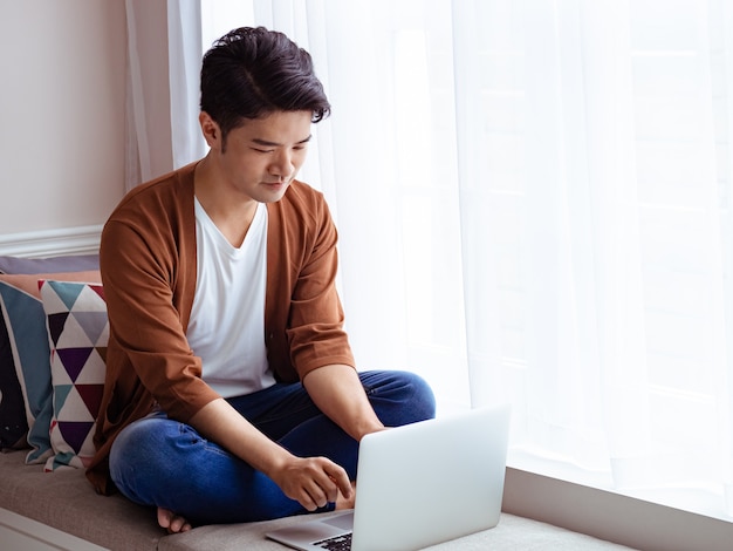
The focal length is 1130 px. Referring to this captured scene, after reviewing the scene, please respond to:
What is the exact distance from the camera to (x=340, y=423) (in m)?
2.02

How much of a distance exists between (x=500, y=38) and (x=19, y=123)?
4.04ft

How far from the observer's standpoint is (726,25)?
1.72 meters

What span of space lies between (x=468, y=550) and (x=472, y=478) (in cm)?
12

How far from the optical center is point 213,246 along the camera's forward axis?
2043 millimetres

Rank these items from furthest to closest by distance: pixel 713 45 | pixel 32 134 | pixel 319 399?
pixel 32 134 → pixel 319 399 → pixel 713 45

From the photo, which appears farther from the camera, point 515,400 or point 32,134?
point 32,134

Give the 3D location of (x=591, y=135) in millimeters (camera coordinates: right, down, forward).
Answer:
(376, -233, 1890)

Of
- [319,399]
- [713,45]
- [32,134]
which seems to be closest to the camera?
[713,45]

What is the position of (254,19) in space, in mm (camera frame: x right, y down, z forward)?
(-248, -566, 2508)

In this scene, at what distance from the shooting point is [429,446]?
1781 mm

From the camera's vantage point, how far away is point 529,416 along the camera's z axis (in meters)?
2.09

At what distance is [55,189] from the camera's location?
2.74 meters

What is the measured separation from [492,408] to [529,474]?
0.31 metres

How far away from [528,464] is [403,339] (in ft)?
1.21

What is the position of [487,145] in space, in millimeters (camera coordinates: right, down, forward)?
(222, -237, 2072)

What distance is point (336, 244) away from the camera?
2.26 m

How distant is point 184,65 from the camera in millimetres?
2654

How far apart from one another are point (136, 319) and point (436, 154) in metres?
0.67

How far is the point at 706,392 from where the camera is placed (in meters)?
1.85

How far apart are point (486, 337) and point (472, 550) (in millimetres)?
416

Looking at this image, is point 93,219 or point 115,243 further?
point 93,219
